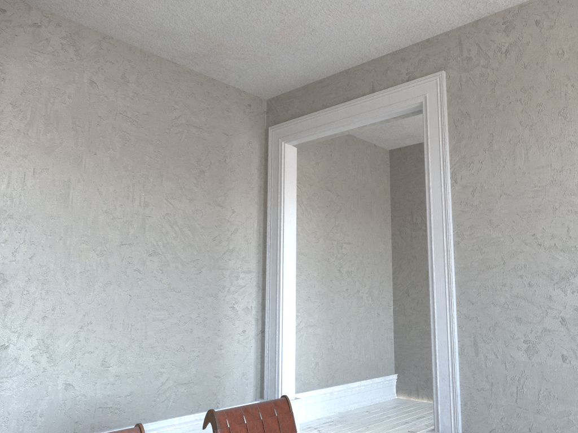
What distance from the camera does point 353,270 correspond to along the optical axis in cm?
606

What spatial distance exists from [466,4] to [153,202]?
2835 millimetres

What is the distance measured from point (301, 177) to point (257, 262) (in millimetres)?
1157

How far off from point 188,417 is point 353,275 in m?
2.65

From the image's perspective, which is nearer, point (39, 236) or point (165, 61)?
point (39, 236)

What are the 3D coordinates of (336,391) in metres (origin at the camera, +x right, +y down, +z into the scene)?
(0.28, 1.94, 5.53)

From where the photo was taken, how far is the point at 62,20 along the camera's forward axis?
3717 mm

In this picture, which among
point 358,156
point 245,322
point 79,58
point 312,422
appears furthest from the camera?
point 358,156

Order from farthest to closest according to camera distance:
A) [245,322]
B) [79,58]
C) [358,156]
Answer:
[358,156], [245,322], [79,58]

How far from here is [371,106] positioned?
4280mm

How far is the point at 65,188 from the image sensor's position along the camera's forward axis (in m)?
3.60

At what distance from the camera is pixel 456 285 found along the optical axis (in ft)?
11.8

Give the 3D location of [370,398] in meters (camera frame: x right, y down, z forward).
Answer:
(0.72, 2.19, 6.01)

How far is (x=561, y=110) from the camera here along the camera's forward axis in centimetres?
326

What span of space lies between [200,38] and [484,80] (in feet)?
7.34

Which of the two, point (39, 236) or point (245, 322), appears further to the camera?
point (245, 322)

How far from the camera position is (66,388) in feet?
11.3

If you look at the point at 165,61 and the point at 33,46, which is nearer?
the point at 33,46

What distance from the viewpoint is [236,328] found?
4.62 m

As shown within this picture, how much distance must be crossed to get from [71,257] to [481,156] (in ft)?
9.92

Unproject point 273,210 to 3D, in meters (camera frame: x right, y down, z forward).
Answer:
(-0.37, -0.06, 4.92)

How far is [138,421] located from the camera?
3.81 m

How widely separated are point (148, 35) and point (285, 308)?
104 inches
